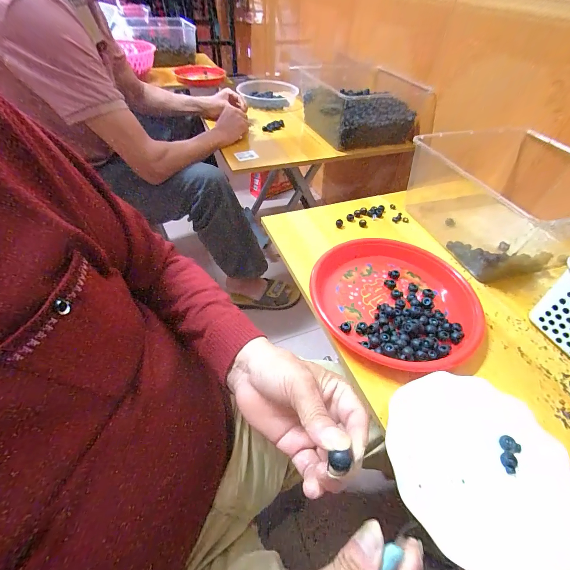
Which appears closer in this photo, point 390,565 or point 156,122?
point 390,565

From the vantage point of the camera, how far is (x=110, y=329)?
301 mm

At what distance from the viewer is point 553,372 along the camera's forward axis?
387 mm

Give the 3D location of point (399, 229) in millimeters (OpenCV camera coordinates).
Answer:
(242, -118, 605)

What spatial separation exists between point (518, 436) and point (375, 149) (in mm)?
790

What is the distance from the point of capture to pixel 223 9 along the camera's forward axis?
1792mm

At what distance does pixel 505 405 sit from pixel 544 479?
7.4 cm

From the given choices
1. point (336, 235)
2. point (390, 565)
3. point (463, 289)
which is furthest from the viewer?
point (336, 235)

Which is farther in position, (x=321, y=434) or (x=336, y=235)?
(x=336, y=235)

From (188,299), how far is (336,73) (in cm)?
102.9

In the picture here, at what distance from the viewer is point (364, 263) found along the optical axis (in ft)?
1.677

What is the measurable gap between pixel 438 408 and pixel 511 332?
20.5 centimetres

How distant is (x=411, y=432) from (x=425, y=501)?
6.2 cm

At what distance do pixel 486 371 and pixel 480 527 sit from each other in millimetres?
186

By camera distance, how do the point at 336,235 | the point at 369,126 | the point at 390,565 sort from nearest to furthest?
the point at 390,565 → the point at 336,235 → the point at 369,126

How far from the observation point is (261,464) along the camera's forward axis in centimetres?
35.3

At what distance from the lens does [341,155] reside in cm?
82.3

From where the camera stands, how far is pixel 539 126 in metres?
0.618

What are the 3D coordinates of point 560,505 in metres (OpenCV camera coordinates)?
(0.268, 0.214, 0.271)

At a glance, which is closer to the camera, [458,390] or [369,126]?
[458,390]

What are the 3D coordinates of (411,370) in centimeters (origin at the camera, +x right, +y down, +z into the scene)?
(15.7, 10.5, 35.0)

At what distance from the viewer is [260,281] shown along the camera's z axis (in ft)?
3.535

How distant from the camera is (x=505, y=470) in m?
0.299
